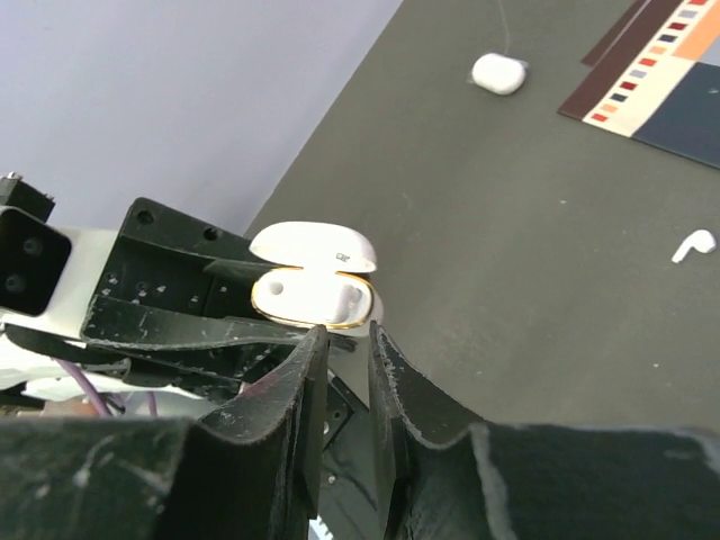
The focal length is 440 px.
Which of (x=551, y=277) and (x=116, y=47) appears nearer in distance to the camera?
(x=551, y=277)

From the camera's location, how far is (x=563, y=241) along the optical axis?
416 mm

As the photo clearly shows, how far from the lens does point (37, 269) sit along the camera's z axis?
0.199 m

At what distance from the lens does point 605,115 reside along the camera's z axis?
1.419ft

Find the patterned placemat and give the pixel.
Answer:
[664, 84]

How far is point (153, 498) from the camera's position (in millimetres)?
31

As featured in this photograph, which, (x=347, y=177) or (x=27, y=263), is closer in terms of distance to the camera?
(x=27, y=263)

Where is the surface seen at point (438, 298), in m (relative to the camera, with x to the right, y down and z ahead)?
(0.083, 0.027, 0.469)

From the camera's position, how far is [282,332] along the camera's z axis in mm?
186

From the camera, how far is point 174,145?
2.055 feet

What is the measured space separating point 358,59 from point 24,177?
20.34 inches

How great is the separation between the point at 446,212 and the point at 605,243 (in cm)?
16.9

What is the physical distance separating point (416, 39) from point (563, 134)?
0.292 m

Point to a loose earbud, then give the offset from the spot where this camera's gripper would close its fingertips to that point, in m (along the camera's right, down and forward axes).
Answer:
[694, 243], offset (0.271, -0.044, 0.199)

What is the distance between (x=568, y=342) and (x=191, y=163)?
1.833ft

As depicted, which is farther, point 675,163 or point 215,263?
point 675,163

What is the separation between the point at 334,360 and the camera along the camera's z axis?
1.700ft

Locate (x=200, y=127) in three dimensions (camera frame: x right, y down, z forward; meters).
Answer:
(-0.231, -0.212, 0.638)

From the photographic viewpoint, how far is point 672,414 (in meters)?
0.326
